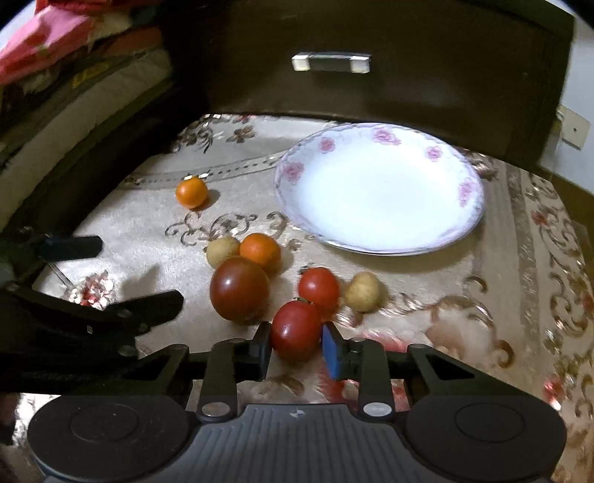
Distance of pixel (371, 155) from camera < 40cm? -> yes
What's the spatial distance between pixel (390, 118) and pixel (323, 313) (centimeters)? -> 25.9cm
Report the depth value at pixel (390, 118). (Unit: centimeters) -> 29.3cm
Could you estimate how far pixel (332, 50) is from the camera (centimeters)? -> 25.0cm
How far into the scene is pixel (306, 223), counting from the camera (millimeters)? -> 204mm
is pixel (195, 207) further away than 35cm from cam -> no
